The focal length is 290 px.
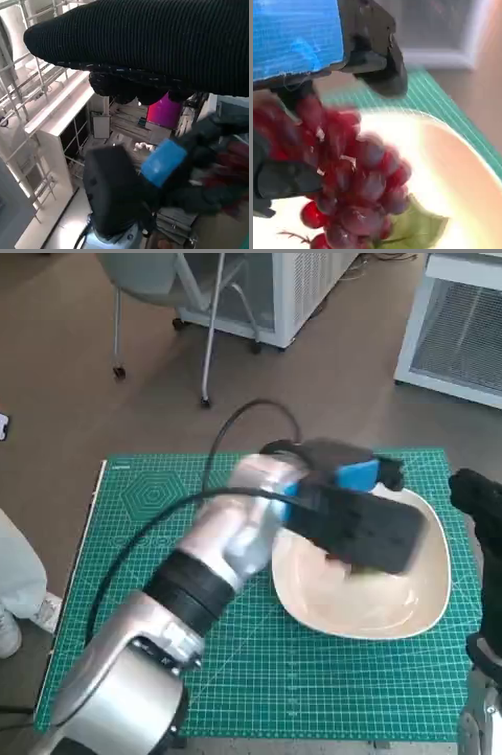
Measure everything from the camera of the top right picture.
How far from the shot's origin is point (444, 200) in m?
0.30

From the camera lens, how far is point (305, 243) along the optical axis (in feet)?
0.87

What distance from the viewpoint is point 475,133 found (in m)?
0.36

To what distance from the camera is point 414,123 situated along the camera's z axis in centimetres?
32.1

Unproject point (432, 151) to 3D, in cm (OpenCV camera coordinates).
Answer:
(5.9, 3.0, 32.1)

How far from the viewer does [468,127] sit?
0.37 metres

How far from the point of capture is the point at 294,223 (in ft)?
0.90

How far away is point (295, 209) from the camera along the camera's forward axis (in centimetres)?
28.5

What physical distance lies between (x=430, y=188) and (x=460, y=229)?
0.164 feet

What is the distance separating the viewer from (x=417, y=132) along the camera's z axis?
0.32 metres

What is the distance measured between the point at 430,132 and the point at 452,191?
6.6 cm

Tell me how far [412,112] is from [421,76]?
0.262 ft

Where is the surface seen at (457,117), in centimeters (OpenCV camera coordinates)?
(10.1, -0.9, 38.0)

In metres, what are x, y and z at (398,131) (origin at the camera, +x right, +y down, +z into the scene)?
(0.022, 0.008, 0.324)

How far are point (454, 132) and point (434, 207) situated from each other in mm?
80

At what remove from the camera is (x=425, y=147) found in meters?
0.33
